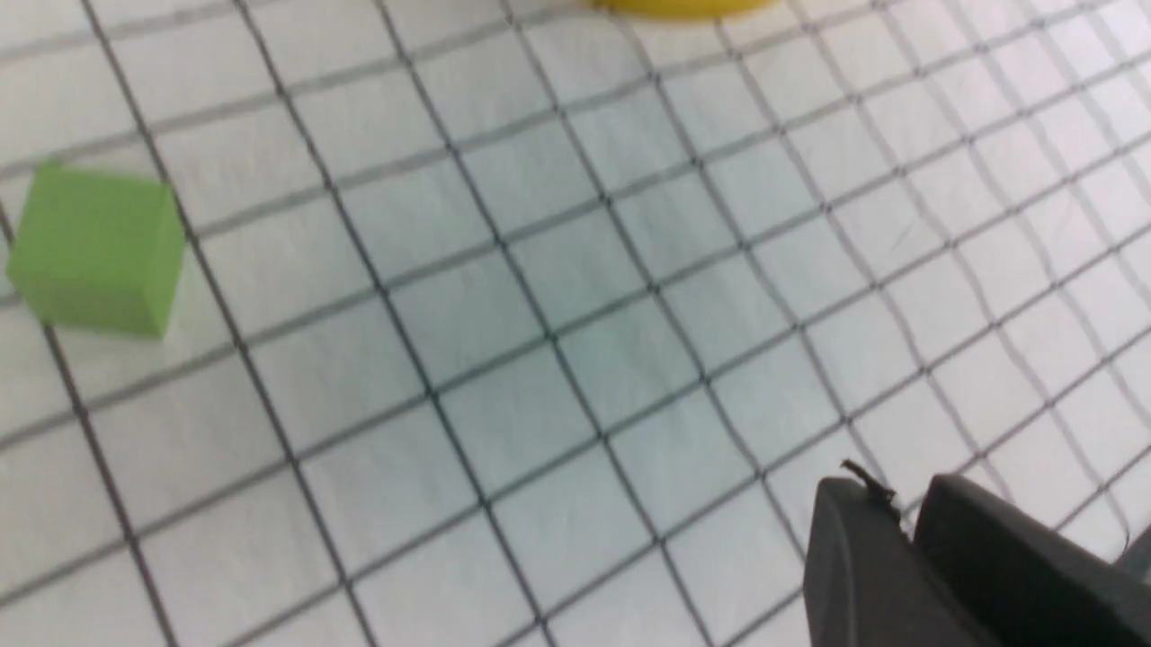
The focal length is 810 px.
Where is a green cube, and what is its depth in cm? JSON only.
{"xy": [97, 250], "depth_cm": 22.6}
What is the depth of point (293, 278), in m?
0.276
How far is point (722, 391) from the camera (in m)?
0.309
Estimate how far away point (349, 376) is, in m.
0.270
